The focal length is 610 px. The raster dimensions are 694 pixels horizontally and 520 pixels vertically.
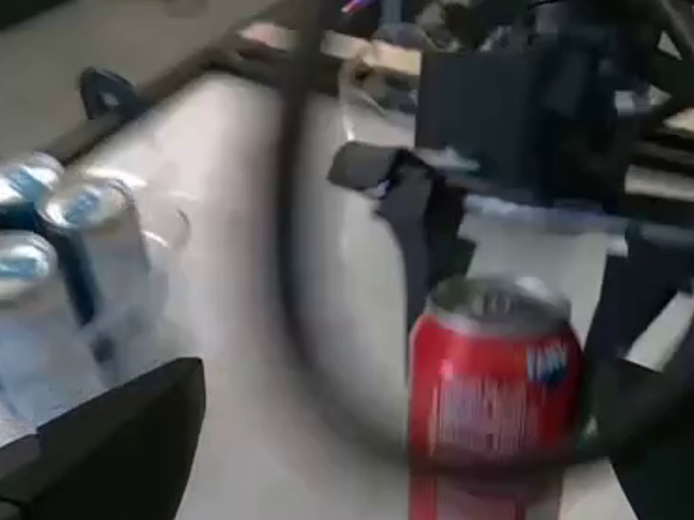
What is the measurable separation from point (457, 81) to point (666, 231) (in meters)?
0.083

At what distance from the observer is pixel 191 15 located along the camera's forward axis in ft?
11.088

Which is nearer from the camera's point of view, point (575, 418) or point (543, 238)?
point (575, 418)

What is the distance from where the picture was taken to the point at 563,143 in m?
0.188

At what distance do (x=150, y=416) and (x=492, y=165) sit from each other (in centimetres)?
13.9

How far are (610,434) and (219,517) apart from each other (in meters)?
0.316

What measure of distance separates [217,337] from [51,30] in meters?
3.335

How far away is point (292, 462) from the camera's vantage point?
0.389m

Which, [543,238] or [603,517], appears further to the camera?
[543,238]

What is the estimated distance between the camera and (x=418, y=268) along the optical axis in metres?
0.252

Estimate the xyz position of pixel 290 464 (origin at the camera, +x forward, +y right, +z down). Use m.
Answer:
(0.388, -0.036, 0.133)

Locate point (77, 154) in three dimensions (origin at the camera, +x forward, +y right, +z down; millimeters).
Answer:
(651, -287, -112)

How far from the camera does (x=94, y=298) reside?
0.364 meters

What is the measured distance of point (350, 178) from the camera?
0.263 m

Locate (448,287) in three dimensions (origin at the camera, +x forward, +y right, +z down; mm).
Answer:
(234, 39, 11)

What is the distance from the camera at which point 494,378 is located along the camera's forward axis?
0.680 ft

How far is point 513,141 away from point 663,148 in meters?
0.570

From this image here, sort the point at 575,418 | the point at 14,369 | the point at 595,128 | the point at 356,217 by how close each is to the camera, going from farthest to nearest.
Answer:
1. the point at 356,217
2. the point at 14,369
3. the point at 575,418
4. the point at 595,128

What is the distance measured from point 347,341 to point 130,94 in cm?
43.9

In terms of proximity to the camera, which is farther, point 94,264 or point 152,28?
point 152,28

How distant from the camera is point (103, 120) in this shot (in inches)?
27.50

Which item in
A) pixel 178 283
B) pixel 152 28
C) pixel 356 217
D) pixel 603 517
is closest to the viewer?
pixel 603 517

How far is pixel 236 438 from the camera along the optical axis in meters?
0.402
